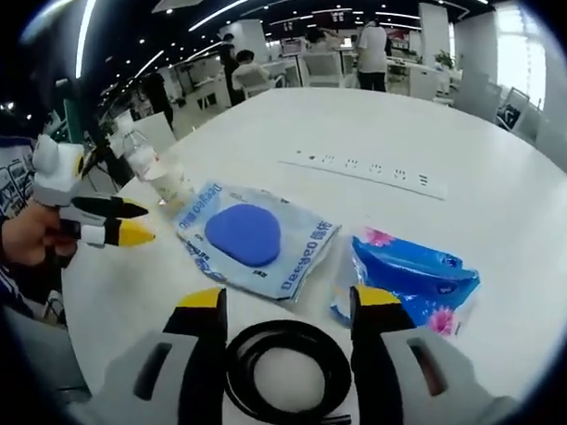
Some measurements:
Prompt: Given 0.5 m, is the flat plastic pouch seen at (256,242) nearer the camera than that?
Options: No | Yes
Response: Yes

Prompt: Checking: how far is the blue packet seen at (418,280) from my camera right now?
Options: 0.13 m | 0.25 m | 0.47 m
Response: 0.13 m

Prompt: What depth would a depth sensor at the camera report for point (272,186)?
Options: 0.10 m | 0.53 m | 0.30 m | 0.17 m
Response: 0.30 m

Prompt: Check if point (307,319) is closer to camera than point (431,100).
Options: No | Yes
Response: Yes

